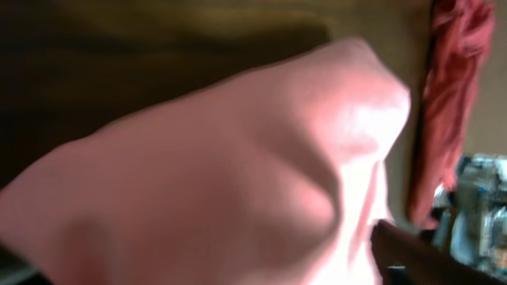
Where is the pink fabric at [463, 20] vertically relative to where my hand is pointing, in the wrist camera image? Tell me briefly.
Estimate: 69 mm up.

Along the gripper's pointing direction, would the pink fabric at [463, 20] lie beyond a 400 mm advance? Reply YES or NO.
NO

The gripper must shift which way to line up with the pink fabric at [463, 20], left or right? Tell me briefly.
Pretty sure it's right.

